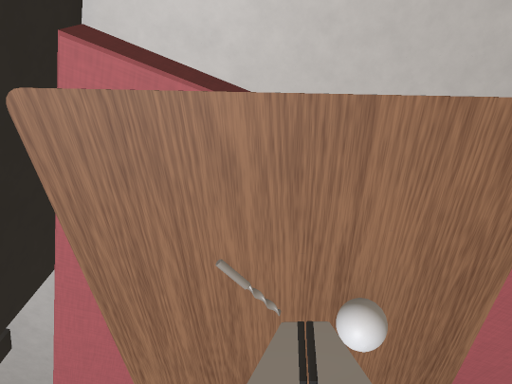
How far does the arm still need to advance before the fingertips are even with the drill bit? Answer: The drill bit: 11.9 centimeters.
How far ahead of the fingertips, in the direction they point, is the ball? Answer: 8.7 centimeters ahead.
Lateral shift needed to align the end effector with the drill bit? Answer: Around 4.1 centimeters left.
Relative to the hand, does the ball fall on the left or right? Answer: Pretty sure it's right.
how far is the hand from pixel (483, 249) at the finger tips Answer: Pixel (483, 249) is 20.3 centimeters away.
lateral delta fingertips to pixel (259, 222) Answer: Should be 2.7 centimeters left.
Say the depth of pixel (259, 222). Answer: Depth: 25.7 centimeters.
